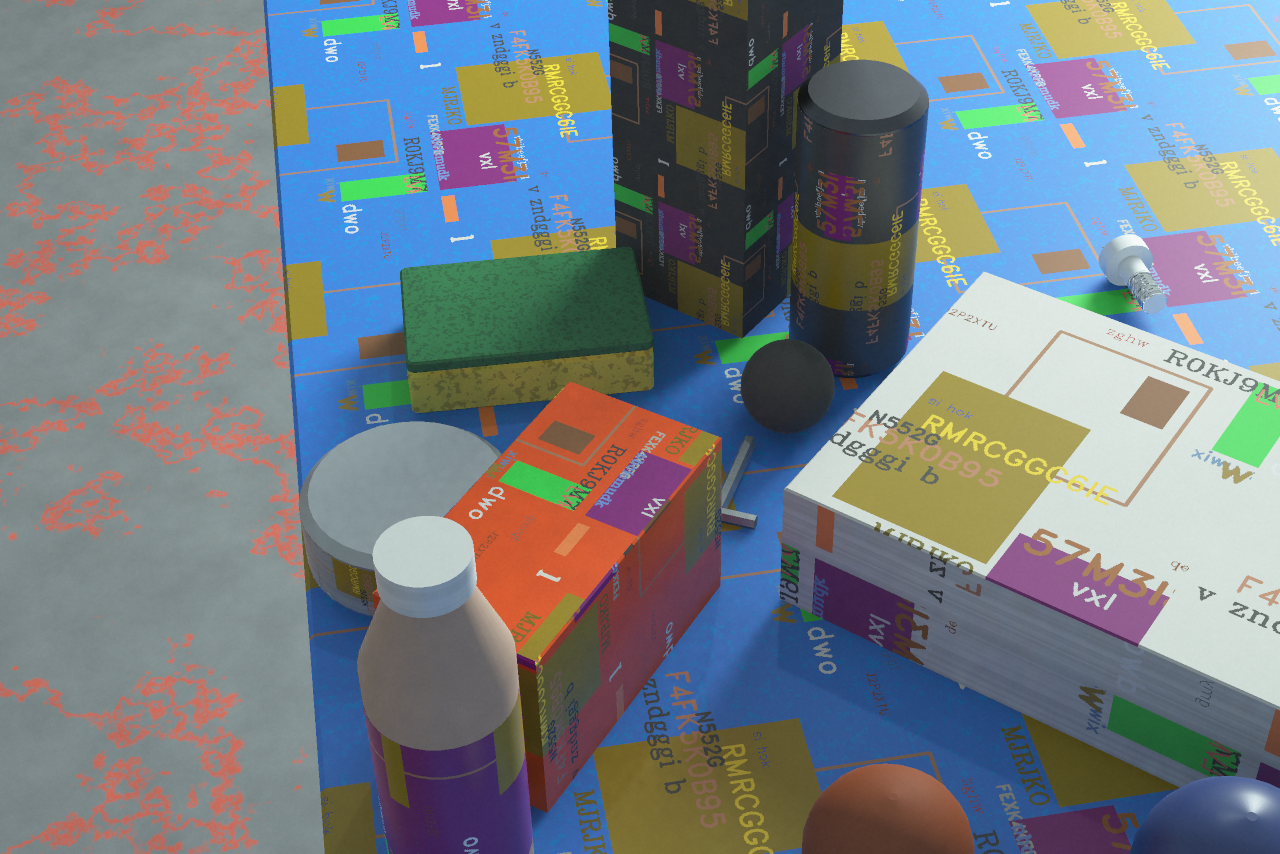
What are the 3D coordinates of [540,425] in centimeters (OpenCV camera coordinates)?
(-3.7, -0.1, 76.2)

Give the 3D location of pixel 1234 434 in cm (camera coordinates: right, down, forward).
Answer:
(22.6, 0.3, 78.0)

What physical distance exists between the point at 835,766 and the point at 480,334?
0.841 feet

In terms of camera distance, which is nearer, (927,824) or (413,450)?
(927,824)

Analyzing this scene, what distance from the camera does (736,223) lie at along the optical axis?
0.883 m

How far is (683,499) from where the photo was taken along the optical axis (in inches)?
29.22

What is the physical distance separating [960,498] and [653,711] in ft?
0.453

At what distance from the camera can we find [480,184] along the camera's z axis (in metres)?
1.017

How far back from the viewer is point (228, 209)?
7.187ft

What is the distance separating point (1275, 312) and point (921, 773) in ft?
1.186

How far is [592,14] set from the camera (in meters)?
1.137

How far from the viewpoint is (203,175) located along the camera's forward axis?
7.346 ft

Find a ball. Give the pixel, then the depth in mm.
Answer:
(787,386), 848 mm

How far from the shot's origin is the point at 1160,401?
795 millimetres

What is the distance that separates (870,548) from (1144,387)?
0.136 metres

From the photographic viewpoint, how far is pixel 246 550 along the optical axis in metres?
1.805

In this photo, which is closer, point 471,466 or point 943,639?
point 943,639

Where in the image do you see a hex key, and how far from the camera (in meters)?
(733, 484), 0.845 meters

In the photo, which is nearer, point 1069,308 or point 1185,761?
point 1185,761
